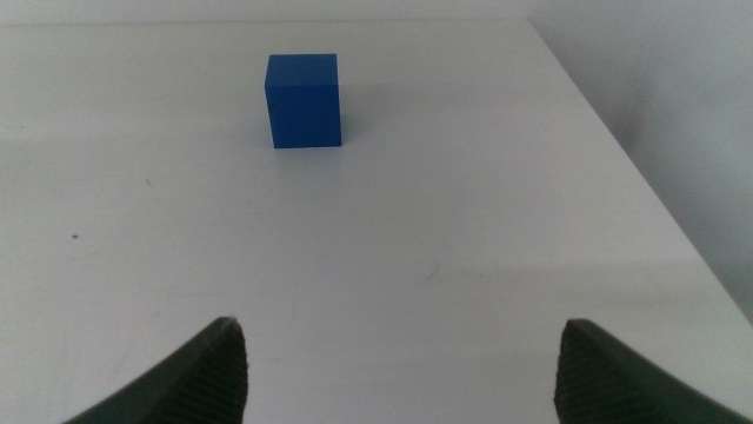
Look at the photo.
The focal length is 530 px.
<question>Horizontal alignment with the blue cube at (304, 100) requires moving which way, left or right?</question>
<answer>left</answer>
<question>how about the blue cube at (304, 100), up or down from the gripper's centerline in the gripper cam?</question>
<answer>up</answer>
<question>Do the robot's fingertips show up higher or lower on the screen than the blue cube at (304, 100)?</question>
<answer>lower</answer>
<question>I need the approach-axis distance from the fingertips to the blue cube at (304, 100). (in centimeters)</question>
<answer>27.4 centimeters</answer>
